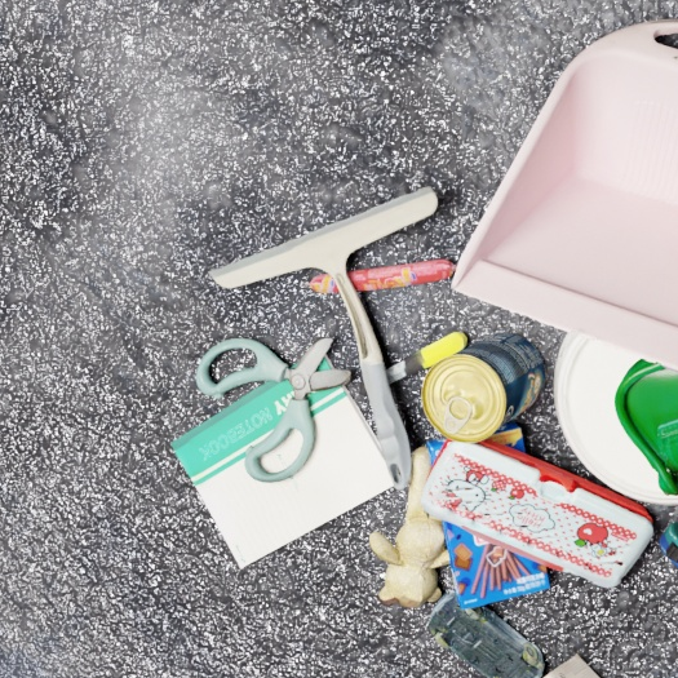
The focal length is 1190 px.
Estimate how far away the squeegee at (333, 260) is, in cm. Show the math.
Edge pixels: (400, 196), (400, 489)
Physical size across the view ≈ 26.5 cm
Apparent size = 489 − 196 = 293 px
Depth = focal length × physical size ÷ apparent size = 1190 × 26.5 ÷ 293 = 107.6 cm
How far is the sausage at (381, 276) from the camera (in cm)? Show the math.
Edge pixels: (309, 287), (455, 268)
Physical size across the view ≈ 13.5 cm
Apparent size = √((455 − 309)² + (287 − 268)²) = 147 px
Depth = focal length × physical size ÷ apparent size = 1190 × 13.5 ÷ 147 = 109.3 cm
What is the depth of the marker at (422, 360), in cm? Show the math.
Edge pixels: (387, 379), (468, 335)
Physical size across the view ≈ 8.5 cm
Apparent size = √((468 − 387)² + (379 − 335)²) = 92 px
Depth = focal length × physical size ÷ apparent size = 1190 × 8.5 ÷ 92 = 109.9 cm
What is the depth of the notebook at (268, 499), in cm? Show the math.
Edge pixels: (219, 343), (319, 527)
Physical size across the view ≈ 20.6 cm
Apparent size = √((319 − 219)² + (527 − 343)²) = 209 px
Depth = focal length × physical size ÷ apparent size = 1190 × 20.6 ÷ 209 = 117.3 cm
